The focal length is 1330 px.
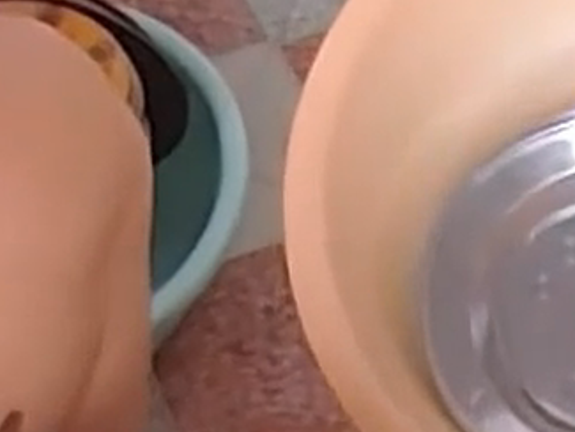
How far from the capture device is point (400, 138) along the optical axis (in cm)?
68.7

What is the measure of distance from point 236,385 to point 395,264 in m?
0.264

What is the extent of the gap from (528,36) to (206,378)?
1.236 feet

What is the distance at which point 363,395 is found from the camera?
0.581 metres

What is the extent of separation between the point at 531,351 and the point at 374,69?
160 millimetres

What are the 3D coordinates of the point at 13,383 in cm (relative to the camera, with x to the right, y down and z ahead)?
(-8.7, 5.4, 44.9)

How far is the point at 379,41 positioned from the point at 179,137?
0.340 meters

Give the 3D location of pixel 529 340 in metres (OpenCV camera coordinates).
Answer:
(0.120, 0.062, 0.653)

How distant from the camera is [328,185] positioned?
0.674m

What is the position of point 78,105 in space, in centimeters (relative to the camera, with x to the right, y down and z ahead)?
(-6.5, -3.5, 44.2)

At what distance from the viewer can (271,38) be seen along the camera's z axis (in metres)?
1.118

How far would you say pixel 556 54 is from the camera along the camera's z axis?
679mm

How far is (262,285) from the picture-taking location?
38.64 inches

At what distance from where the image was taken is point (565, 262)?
0.652m

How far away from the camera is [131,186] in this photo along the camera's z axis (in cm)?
48.7

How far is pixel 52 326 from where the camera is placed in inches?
17.66

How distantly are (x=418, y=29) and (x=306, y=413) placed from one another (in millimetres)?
342
